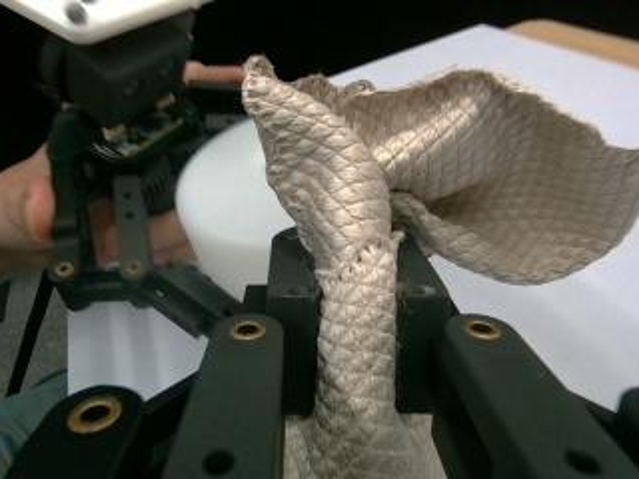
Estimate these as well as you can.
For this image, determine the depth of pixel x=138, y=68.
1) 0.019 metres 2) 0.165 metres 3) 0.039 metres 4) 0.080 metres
2
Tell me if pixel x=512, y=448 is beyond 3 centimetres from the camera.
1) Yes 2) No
1
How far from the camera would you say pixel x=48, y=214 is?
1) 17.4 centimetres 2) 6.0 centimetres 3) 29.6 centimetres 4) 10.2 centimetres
1
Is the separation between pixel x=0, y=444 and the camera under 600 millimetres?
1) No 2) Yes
2
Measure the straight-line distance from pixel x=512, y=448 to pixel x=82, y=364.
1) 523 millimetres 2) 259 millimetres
2
